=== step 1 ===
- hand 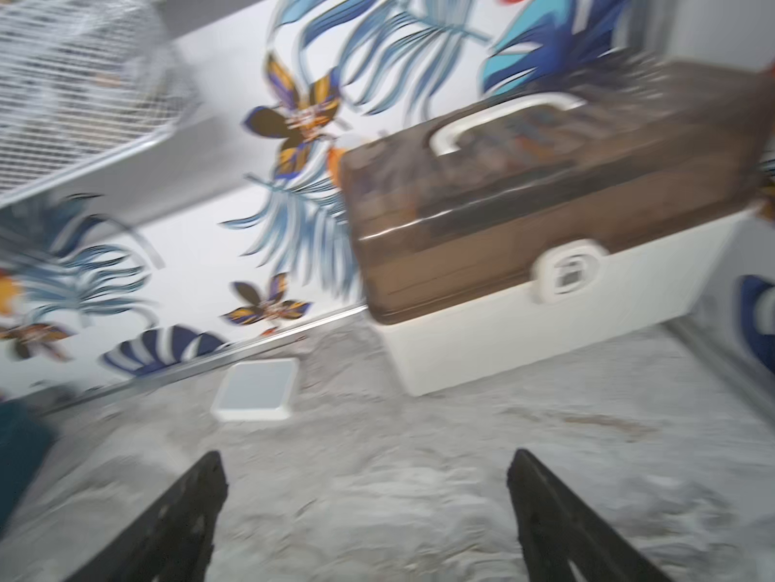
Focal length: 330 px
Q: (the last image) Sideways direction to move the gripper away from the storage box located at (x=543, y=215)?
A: left
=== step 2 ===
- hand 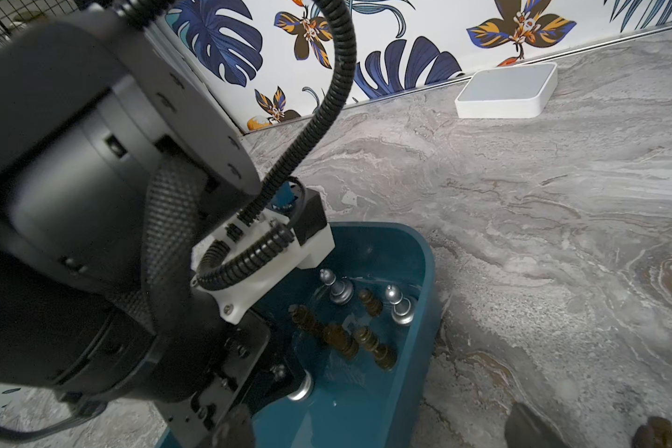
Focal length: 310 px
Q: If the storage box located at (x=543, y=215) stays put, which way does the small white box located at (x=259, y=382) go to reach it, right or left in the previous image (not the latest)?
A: right
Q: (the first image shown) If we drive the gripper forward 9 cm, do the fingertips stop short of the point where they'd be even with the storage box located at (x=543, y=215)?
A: Yes
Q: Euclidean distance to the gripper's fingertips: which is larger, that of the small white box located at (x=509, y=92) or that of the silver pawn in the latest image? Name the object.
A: small white box
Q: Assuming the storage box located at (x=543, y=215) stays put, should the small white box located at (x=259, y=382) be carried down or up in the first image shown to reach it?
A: up
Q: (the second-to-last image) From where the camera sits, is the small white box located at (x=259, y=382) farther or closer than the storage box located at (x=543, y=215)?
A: farther
